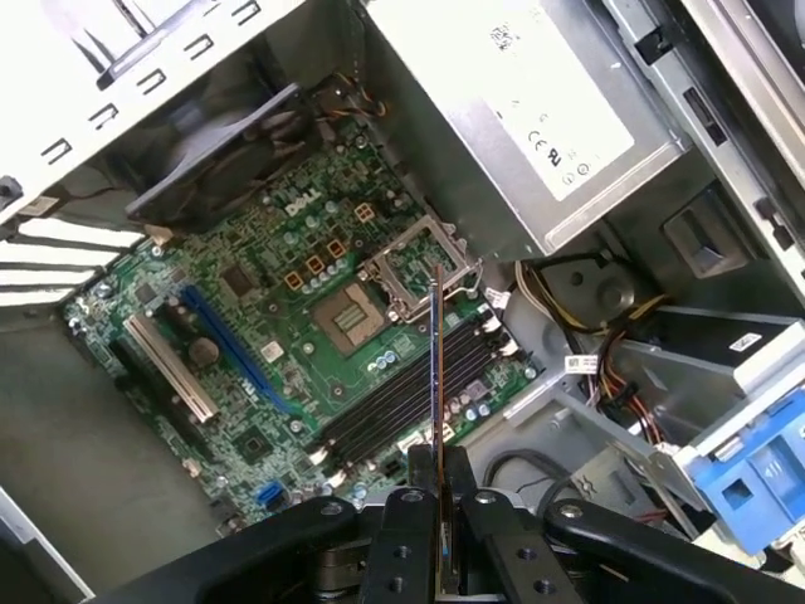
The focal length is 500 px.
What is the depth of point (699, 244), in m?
0.219
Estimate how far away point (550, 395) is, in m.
0.361
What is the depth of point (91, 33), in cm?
33.7
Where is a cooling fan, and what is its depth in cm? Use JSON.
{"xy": [228, 137], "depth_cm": 20.0}
